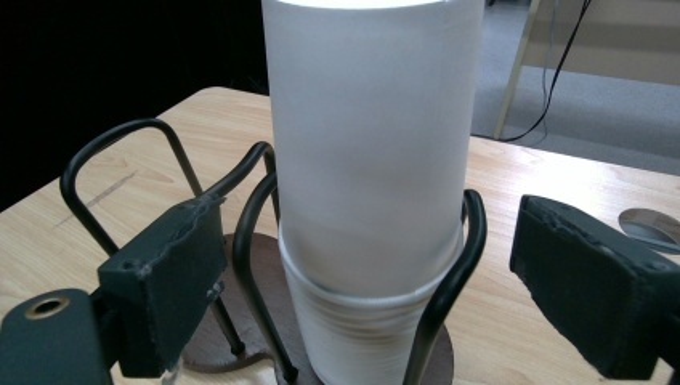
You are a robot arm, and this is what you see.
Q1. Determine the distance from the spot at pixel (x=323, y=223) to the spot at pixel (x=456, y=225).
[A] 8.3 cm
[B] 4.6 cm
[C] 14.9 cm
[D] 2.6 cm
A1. B

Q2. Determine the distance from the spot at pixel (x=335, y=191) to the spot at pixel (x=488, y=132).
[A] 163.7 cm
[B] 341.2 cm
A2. A

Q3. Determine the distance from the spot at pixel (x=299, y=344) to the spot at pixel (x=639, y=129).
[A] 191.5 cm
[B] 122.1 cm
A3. A

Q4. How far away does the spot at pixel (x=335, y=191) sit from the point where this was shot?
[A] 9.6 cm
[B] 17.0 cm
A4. A

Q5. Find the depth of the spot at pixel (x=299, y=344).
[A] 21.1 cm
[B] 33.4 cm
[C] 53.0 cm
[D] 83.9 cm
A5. A

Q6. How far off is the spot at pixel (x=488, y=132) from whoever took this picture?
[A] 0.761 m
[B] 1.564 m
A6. B

